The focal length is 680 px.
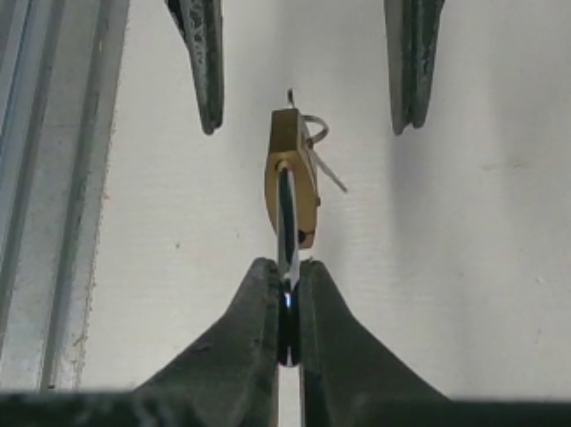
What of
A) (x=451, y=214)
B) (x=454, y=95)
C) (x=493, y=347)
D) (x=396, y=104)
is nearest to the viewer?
(x=396, y=104)

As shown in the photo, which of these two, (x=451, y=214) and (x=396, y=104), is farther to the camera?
(x=451, y=214)

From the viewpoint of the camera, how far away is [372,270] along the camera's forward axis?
31.1cm

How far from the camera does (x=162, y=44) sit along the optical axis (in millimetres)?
372

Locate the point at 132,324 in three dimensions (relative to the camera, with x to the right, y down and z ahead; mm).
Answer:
(-70, 51, 316)

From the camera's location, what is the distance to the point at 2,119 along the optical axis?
37.1cm

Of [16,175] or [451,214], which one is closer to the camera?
[451,214]

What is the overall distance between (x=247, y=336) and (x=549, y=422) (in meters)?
0.069

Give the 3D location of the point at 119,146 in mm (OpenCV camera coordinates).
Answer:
(-85, -35, 352)

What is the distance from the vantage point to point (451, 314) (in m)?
0.299

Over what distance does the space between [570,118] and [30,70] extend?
288 mm

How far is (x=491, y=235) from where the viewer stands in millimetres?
309

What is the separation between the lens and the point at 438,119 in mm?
334

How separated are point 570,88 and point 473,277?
0.110 metres

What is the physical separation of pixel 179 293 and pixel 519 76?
19.8 cm

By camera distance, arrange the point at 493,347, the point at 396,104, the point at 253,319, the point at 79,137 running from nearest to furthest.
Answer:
the point at 253,319, the point at 396,104, the point at 493,347, the point at 79,137

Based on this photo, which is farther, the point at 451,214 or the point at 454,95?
the point at 454,95

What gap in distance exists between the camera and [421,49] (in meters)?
0.168

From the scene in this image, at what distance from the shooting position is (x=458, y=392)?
0.286m

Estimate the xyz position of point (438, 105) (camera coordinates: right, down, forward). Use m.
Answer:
(0.076, -0.054, 0.337)

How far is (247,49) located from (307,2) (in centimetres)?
4.3

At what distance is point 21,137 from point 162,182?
0.087 m

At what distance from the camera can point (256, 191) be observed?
332 millimetres
